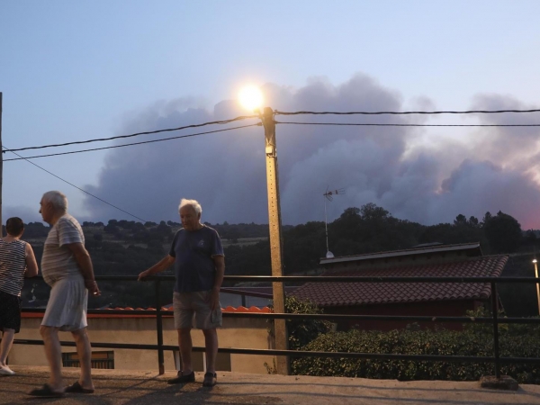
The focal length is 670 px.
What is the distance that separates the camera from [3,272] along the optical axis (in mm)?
5929

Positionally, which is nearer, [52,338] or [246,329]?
[52,338]

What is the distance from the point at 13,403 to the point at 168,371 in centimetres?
178

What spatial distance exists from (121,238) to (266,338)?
21.6 meters

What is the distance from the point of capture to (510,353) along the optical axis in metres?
12.3

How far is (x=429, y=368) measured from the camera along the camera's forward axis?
13.5 meters

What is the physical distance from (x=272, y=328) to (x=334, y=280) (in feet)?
40.8

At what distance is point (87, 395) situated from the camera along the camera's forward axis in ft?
16.8

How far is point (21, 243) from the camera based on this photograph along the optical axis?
5967 mm

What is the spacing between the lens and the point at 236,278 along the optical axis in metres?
5.99

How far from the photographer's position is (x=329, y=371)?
1557cm

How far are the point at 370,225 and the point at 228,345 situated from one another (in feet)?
138

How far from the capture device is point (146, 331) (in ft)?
57.6

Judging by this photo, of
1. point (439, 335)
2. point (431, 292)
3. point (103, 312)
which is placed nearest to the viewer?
point (103, 312)

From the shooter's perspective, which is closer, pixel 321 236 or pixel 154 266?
pixel 154 266

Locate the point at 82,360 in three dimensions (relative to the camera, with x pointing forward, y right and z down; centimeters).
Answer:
(515, -144, 121)

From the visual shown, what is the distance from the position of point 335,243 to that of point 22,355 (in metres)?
39.2

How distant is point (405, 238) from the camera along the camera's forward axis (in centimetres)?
6020

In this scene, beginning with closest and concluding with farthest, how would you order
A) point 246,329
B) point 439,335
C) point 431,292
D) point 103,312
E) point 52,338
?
point 52,338 < point 103,312 < point 439,335 < point 246,329 < point 431,292

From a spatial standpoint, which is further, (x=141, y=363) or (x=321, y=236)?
(x=321, y=236)

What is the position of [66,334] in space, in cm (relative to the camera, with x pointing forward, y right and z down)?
(1865, -567, 367)

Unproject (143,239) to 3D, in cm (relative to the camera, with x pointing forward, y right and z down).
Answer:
(3582, -674, 199)

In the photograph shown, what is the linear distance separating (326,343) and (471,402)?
11542mm
